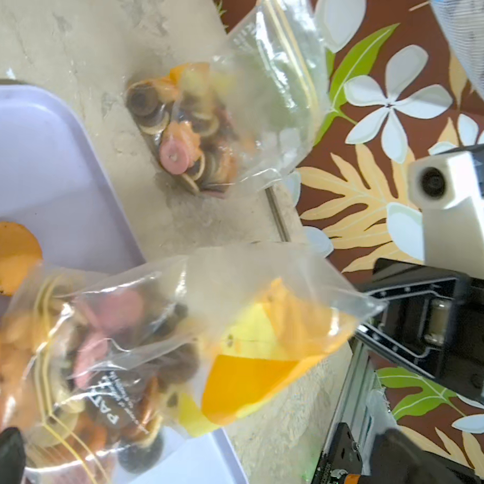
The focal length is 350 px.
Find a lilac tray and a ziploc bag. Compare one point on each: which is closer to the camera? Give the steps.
Lilac tray: at (9, 143), depth ≈ 24.2 cm
Ziploc bag: at (229, 119), depth ≈ 33.7 cm
Compare the depths: 24.2 < 33.7
Answer: lilac tray
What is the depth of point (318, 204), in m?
0.650
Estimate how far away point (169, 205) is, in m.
0.358
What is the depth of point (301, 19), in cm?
26.7
